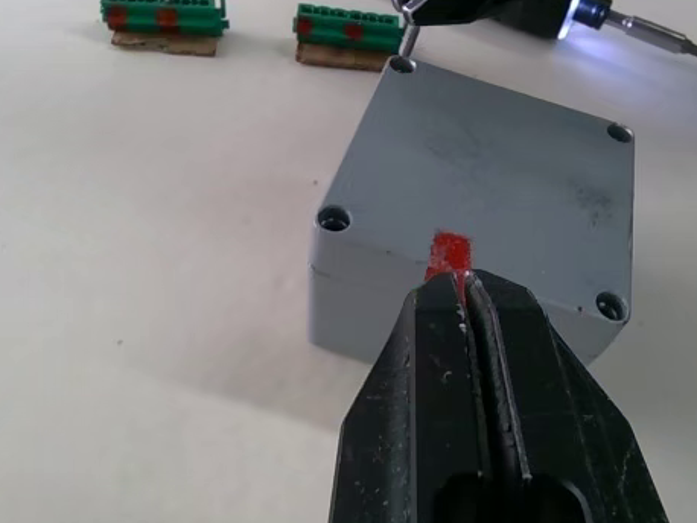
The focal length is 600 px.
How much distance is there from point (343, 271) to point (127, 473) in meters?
0.08

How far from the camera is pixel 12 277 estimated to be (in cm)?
18.8

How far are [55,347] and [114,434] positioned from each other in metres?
0.03

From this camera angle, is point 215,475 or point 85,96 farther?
point 85,96

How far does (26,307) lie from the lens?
18.2cm

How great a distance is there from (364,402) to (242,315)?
0.404 ft

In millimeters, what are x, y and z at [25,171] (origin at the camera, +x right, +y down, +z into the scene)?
(-109, -31, 212)

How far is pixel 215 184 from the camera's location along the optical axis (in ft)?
0.71

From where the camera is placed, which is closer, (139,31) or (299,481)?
(299,481)

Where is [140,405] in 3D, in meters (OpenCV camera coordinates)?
(-0.056, 0.039, 0.168)

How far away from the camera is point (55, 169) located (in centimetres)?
21.3

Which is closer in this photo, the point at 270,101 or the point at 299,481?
the point at 299,481

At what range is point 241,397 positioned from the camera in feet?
0.56

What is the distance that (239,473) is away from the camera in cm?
15.9

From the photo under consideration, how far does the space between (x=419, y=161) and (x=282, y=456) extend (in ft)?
0.28

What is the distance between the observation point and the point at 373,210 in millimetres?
133

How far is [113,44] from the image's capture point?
0.25m

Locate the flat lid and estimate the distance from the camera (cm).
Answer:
(487,192), 14.1 cm
